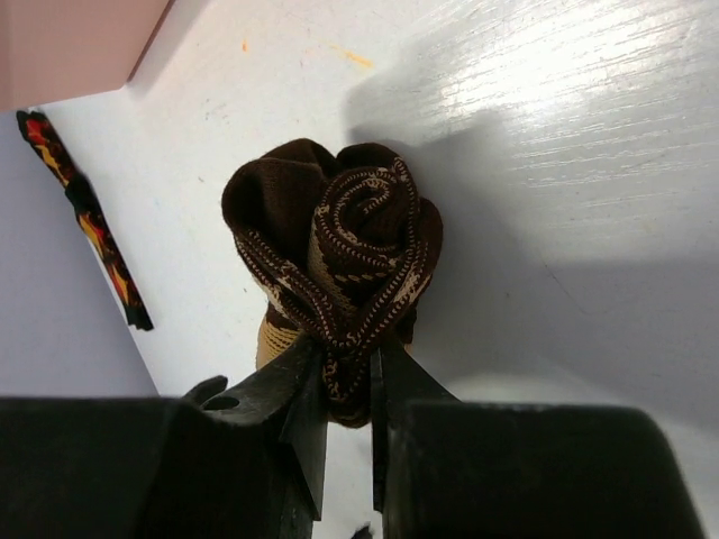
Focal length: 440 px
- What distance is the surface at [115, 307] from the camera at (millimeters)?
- About 715 millimeters from the camera.
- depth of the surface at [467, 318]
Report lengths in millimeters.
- I'd estimate 156 millimeters.
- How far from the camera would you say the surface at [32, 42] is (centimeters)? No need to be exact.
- Estimated at 20 centimeters.
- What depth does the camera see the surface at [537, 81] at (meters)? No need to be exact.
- It's about 0.11 meters away.
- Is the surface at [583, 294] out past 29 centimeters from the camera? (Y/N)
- N
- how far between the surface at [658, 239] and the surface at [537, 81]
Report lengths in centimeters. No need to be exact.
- Roughly 5 centimeters.
